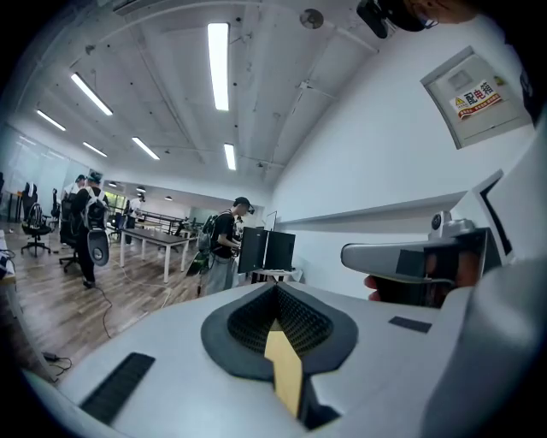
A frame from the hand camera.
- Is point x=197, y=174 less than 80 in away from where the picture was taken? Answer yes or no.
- no
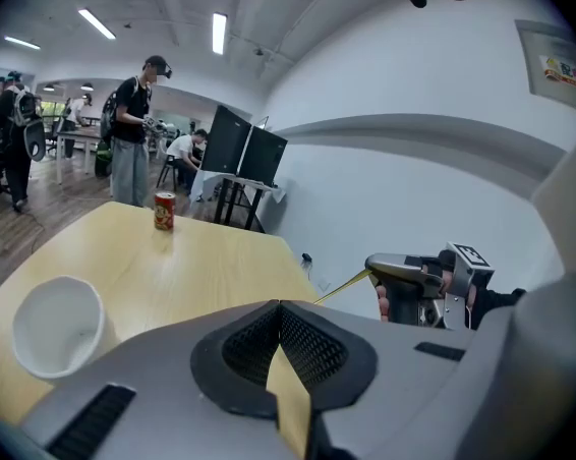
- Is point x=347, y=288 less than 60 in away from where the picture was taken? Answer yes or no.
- yes
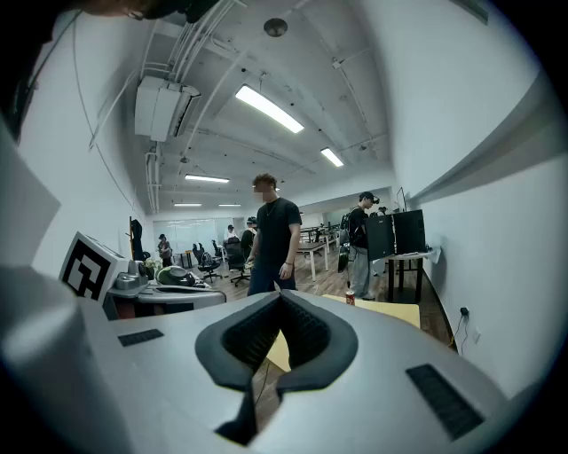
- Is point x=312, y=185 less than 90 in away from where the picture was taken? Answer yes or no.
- no
